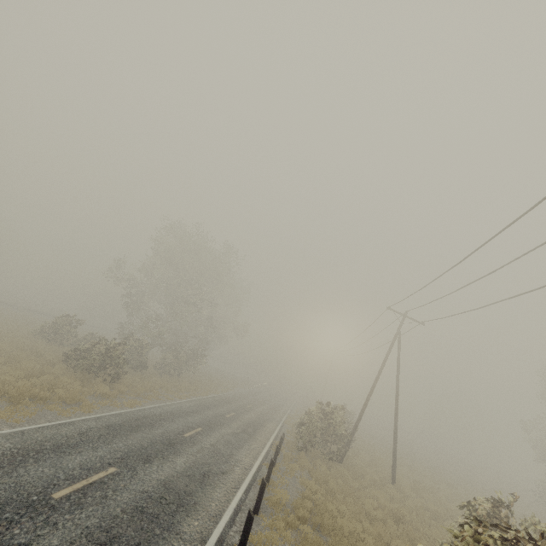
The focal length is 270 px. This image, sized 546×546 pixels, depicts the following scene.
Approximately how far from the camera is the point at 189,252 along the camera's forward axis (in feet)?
102

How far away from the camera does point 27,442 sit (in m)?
8.29

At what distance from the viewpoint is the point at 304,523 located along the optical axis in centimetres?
956

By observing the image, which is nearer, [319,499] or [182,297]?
[319,499]

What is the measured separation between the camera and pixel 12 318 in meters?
30.4

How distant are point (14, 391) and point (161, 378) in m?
16.7

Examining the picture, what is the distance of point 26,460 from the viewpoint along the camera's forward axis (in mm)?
7371

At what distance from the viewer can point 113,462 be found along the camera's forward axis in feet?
28.5

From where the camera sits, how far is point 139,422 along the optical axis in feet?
42.7

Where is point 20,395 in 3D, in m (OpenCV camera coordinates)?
(-10.28, 4.97, 11.09)

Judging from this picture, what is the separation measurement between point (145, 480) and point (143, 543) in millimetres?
2573

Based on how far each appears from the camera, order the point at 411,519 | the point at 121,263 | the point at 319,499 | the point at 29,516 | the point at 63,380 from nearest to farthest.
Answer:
the point at 29,516
the point at 319,499
the point at 411,519
the point at 63,380
the point at 121,263

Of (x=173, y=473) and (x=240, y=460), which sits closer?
(x=173, y=473)

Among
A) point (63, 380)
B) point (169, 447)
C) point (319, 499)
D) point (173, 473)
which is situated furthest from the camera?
point (63, 380)

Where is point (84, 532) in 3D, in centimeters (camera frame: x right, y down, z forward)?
(-394, 542, 570)

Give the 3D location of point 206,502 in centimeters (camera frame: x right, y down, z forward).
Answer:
(-205, 712, 845)

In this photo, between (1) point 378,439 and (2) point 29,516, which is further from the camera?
(1) point 378,439

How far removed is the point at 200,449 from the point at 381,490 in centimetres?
1120

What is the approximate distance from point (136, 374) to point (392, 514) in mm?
20920

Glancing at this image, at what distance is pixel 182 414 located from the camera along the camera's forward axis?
16.9m
